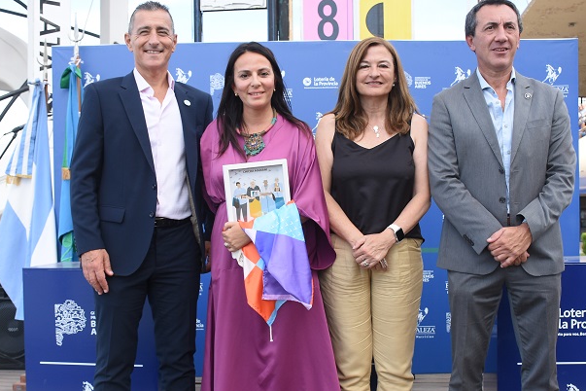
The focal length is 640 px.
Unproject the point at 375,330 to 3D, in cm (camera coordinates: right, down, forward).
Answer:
(39, 63, 297)

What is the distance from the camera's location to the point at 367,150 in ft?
9.84

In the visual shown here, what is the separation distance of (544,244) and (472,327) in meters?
0.49

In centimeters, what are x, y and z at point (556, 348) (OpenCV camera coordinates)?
(134, 78, 321)

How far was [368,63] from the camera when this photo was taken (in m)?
3.02

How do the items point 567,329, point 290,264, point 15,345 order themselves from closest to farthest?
point 290,264 < point 567,329 < point 15,345

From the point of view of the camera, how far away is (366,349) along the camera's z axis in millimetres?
2968

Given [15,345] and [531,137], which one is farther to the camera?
[15,345]

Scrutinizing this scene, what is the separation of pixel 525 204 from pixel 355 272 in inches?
32.2

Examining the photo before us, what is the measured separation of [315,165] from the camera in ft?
9.64

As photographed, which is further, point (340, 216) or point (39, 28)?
point (39, 28)

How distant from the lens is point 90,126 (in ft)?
9.68

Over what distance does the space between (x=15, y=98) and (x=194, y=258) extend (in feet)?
14.2

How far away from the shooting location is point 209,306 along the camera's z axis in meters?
3.06

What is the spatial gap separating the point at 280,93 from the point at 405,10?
2.90m

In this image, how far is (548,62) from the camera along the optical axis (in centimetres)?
504

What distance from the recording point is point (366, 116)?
311cm

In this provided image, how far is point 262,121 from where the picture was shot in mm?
3021

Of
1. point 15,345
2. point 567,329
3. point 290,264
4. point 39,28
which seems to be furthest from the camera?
point 39,28

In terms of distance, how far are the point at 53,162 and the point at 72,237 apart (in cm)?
105

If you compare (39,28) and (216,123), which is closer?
(216,123)

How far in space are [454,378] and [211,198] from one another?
4.62ft

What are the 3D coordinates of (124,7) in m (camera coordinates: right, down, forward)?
(-2.30, -2.56, 8.90)
